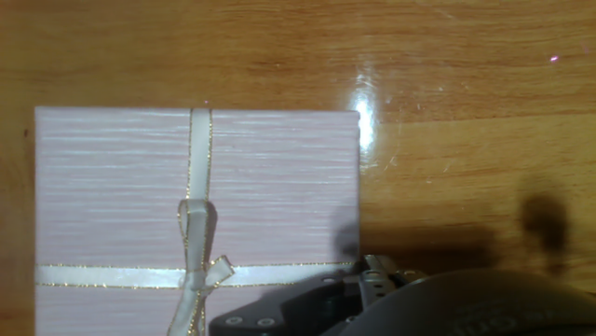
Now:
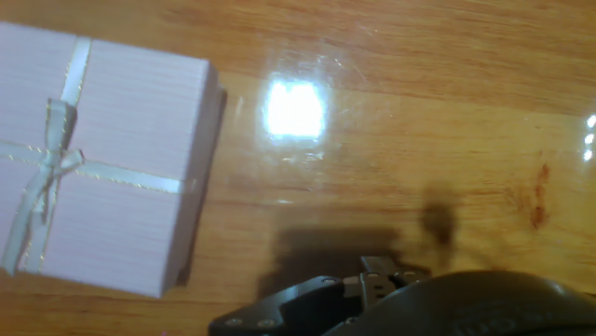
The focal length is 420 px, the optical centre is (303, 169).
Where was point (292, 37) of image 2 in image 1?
[403, 68]
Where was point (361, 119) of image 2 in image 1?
[509, 152]
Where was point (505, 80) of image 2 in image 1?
out of view
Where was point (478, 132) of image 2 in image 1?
out of view
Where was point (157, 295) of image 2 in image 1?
out of view
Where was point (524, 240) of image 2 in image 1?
out of view
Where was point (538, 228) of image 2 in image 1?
out of view
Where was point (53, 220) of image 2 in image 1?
out of view
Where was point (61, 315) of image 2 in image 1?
out of view
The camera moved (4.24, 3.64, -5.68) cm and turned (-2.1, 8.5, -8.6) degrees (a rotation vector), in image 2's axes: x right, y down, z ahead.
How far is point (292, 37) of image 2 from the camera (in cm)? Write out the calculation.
Match in image 1: (403, 68)
Lens distortion: small
With the camera's turn undone = (403, 68) rotated by (2.1, -8.5, 8.6) degrees = (354, 66)
Disparity in x = 354 − 292 = 62 px
Pixels from centre = 354 − 303 = 51 px
Depth = (focal length × move right − pixels from centre × move ahead) ÷ disparity = (420 × 4.24 − 51 × (-5.68)) ÷ 62 = (1780.8 − (-289.68)) ÷ 62 = 2070.48 ÷ 62 = 33.4 cm
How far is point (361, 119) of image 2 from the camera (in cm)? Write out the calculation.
Match in image 1: (509, 152)
Lens distortion: small
With the camera's turn undone = (509, 152) rotated by (2.1, -8.5, 8.6) degrees = (438, 163)
Disparity in x = 438 − 361 = 77 px
Pixels from centre = 438 − 303 = 135 px
Depth = (focal length × move right − pixels from centre × move ahead) ÷ disparity = (420 × 4.24 − 135 × (-5.68)) ÷ 77 = (1780.8 − (-766.8)) ÷ 77 = 2547.6 ÷ 77 = 33.1 cm
